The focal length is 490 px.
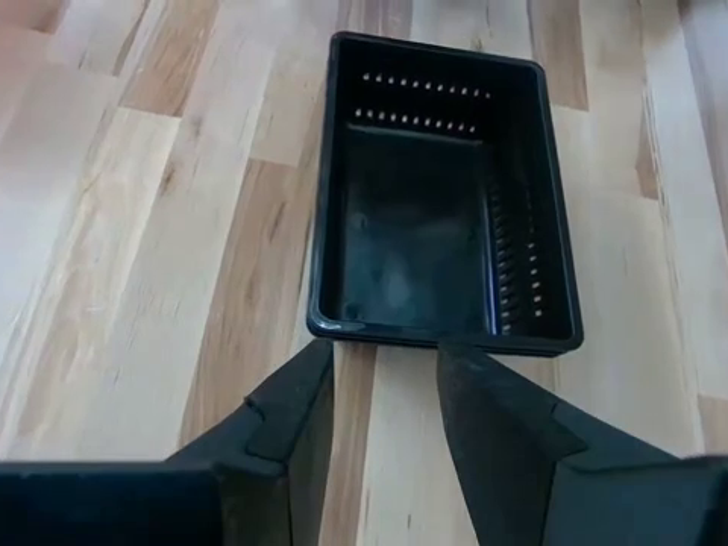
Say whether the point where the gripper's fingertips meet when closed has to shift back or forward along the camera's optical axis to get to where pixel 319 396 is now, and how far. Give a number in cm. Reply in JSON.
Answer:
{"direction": "back", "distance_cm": 3.4}

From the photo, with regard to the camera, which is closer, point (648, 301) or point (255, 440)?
point (255, 440)

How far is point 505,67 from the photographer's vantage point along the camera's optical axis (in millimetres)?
263

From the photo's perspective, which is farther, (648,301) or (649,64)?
(649,64)

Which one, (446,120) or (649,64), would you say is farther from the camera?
(649,64)

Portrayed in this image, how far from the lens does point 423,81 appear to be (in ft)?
0.890

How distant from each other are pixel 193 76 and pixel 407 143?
14.0 cm

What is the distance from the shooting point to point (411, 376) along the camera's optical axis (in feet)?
0.833

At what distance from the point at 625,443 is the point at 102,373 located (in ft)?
0.750

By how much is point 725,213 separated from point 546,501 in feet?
1.176

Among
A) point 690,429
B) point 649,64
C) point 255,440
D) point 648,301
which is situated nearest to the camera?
point 255,440

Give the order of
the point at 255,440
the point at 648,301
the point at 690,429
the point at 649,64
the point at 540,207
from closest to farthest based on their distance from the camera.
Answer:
the point at 255,440 → the point at 540,207 → the point at 690,429 → the point at 648,301 → the point at 649,64

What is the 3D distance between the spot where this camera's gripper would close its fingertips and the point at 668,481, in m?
0.069

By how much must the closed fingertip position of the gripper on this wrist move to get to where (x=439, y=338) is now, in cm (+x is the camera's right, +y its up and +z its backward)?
(2.4, -0.7, -9.2)

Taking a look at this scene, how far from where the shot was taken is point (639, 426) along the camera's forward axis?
265 millimetres

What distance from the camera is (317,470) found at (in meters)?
0.076

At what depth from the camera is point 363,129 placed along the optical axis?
29.7 centimetres

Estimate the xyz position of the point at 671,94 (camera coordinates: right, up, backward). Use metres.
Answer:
(0.230, 0.133, -0.374)

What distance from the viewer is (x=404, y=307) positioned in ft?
0.869

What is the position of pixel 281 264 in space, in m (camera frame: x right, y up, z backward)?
(-0.045, 0.005, -0.266)

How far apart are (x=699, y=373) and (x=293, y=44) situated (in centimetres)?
32.2

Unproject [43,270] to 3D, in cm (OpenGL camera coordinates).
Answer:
(-16.2, 0.1, -24.1)

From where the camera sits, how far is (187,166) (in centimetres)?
27.9

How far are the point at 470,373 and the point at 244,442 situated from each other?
0.043 m

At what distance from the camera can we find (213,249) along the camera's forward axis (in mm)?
262

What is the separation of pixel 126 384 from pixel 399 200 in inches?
6.90

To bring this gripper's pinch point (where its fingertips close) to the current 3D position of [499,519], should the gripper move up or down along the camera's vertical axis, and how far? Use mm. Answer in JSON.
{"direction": "down", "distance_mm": 18}
